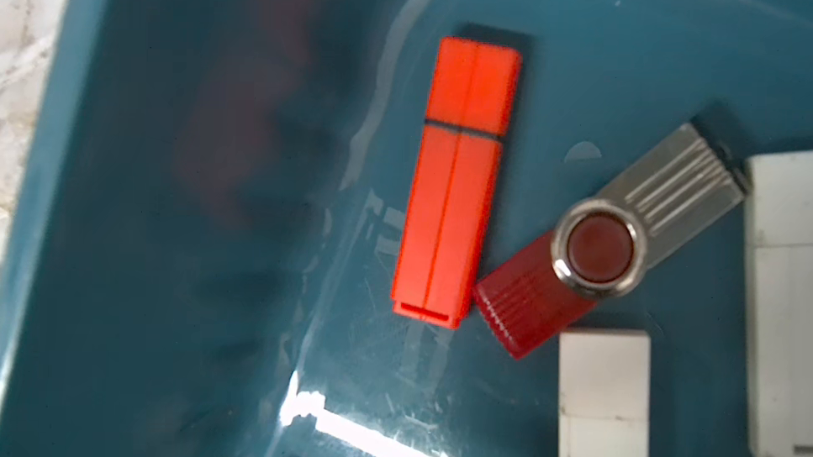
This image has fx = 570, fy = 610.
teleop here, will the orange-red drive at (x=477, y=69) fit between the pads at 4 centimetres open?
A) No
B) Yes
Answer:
B)
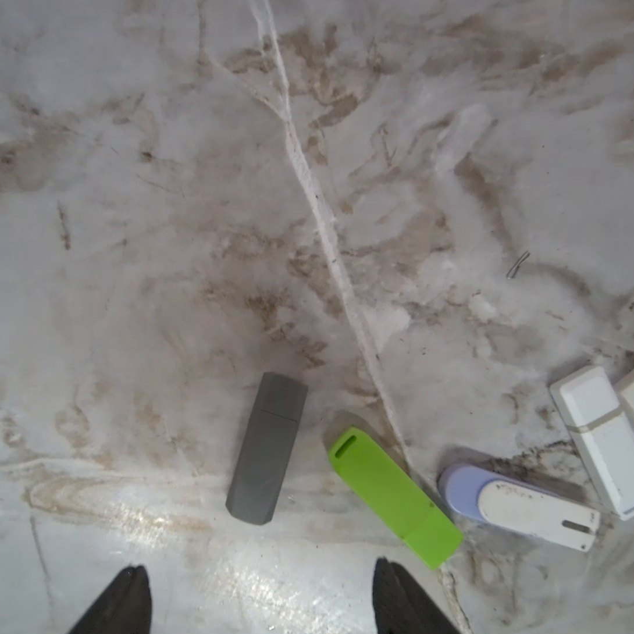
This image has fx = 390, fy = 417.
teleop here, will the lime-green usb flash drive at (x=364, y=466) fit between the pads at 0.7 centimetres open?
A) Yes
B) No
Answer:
B)
